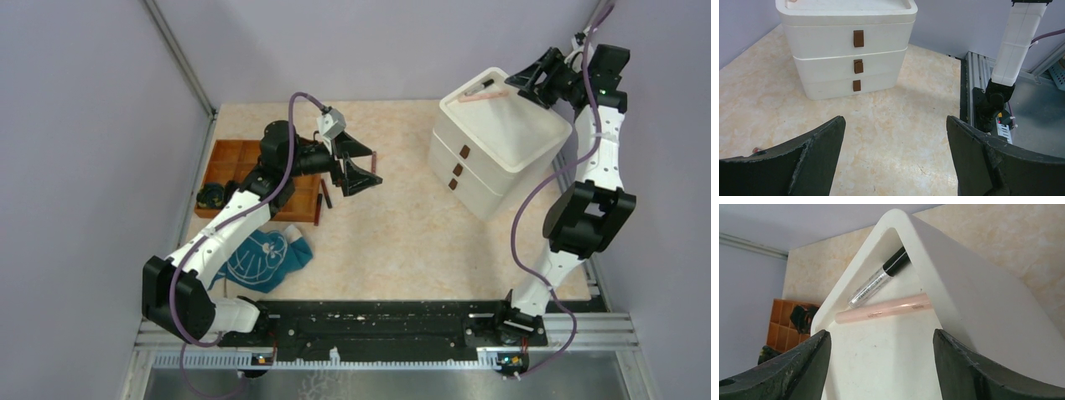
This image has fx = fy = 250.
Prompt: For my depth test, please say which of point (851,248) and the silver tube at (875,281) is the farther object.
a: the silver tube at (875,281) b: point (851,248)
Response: b

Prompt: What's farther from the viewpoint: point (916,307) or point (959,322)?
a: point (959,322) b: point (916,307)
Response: b

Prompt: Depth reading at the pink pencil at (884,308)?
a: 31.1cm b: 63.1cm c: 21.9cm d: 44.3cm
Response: c

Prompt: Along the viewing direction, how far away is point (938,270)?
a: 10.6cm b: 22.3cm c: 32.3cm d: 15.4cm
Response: d

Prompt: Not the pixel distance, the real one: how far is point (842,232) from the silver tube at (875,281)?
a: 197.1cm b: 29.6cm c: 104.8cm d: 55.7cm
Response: d

